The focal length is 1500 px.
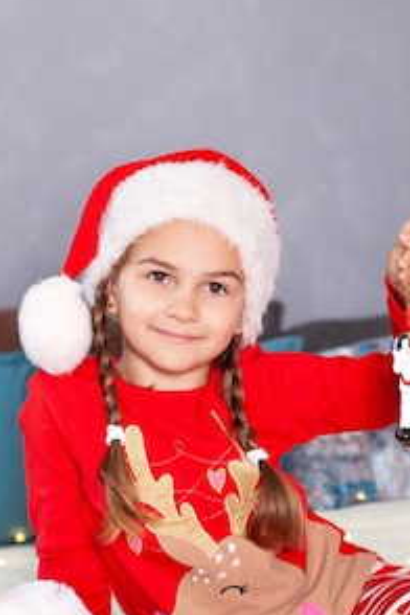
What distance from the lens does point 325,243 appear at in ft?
10.1

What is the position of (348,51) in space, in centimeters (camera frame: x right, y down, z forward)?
(29, -53, 307)

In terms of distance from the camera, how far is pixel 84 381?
1.84 meters

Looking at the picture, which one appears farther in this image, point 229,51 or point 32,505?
point 229,51

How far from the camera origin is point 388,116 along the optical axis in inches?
122

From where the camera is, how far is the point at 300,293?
10.0 feet

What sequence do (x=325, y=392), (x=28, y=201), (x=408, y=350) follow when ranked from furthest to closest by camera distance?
(x=28, y=201), (x=325, y=392), (x=408, y=350)

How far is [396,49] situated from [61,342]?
1.53 metres

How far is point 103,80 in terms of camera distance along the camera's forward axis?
2929 millimetres

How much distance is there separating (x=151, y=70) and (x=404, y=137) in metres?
0.55

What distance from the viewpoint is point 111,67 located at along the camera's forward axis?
9.63 feet

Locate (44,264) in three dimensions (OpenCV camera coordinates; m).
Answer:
(-0.31, -0.08, 2.90)

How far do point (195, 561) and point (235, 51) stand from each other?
152 centimetres

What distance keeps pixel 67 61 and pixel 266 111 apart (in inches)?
16.3

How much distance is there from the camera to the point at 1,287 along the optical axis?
290 centimetres

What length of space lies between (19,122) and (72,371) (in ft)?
3.78

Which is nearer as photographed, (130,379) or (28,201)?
(130,379)

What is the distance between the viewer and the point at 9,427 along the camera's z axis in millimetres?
2459

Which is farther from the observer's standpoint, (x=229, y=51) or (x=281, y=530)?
(x=229, y=51)

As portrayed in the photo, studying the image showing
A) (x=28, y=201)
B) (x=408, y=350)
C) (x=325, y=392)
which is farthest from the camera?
(x=28, y=201)

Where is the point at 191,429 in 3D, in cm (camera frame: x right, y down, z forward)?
(-2, 15, 182)

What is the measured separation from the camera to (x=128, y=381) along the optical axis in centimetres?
187

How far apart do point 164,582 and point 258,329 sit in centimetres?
37
